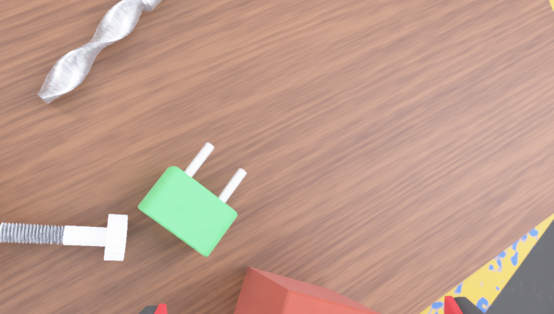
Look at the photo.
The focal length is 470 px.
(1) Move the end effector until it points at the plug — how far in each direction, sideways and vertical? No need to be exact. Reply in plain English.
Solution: Along its own axes, the gripper should go toward the plug by 5 cm left and 2 cm up.
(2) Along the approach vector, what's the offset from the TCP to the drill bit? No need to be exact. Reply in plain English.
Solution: The approach-axis offset between the TCP and the drill bit is 6 cm.
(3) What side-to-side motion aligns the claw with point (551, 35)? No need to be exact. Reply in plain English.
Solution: Measured left/right from the fingertips, point (551, 35) sits 16 cm right.
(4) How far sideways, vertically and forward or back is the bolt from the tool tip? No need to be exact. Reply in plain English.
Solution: To touch the bolt, the robot must shift its gripper 9 cm left, 1 cm up and 4 cm forward.
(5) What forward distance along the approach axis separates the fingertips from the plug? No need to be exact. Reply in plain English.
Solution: The along-axis distance from the fingertips to the plug works out to 4 cm.
